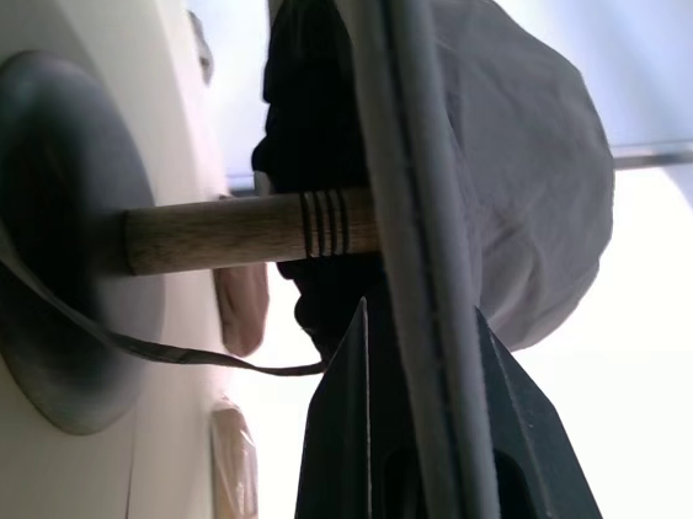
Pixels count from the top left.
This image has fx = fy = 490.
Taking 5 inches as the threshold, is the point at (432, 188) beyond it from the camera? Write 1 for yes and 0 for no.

0

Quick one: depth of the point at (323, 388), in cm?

Its depth is about 6.9 centimeters.

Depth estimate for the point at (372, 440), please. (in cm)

Approximately 6.3 centimeters.

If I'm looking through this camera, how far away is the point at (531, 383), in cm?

It's roughly 7.0 centimeters from the lens.

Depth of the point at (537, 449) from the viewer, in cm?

The point at (537, 449) sits about 6.2 centimeters away.

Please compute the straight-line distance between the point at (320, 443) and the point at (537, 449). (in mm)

Best guess: 28 millimeters.

